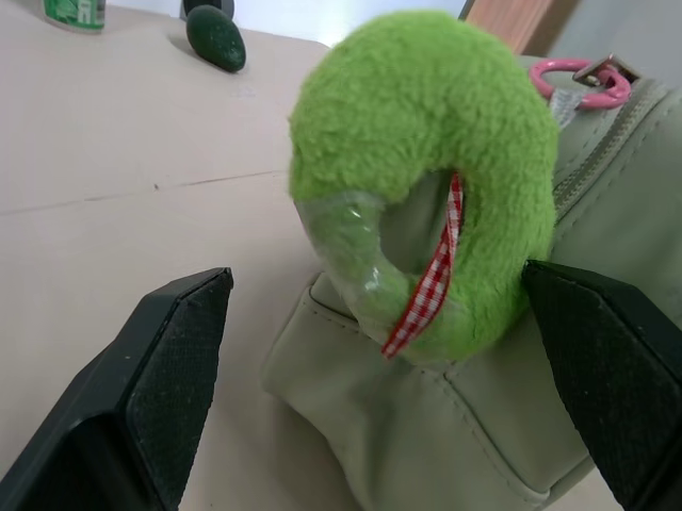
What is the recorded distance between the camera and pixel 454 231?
0.308 ft

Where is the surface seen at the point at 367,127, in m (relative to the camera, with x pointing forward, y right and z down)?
(0.086, 0.005, -0.027)

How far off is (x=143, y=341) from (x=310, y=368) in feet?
0.27

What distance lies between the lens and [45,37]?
37.0 cm

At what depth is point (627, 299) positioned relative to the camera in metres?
0.07

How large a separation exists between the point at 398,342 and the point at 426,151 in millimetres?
42

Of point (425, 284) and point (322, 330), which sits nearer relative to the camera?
point (425, 284)

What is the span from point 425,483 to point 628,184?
0.10 m

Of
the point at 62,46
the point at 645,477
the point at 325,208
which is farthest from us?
the point at 62,46

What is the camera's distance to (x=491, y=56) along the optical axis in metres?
0.09

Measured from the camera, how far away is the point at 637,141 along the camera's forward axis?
9.6 centimetres

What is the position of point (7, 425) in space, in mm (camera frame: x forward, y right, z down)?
(133, -107, 54)

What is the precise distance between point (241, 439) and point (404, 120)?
0.13 m

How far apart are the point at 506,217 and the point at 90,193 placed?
9.01 inches

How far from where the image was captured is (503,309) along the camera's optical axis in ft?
0.32

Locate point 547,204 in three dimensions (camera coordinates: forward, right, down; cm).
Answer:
(9.7, 4.7, -1.2)

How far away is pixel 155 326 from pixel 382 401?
8.2 cm

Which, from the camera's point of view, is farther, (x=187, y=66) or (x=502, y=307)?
(x=187, y=66)

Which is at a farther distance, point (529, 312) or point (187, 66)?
point (187, 66)

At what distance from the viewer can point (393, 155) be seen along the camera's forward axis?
8.8cm

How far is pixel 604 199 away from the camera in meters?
0.10

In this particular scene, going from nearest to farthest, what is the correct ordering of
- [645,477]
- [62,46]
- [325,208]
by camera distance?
1. [645,477]
2. [325,208]
3. [62,46]

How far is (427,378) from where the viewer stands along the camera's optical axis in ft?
0.39
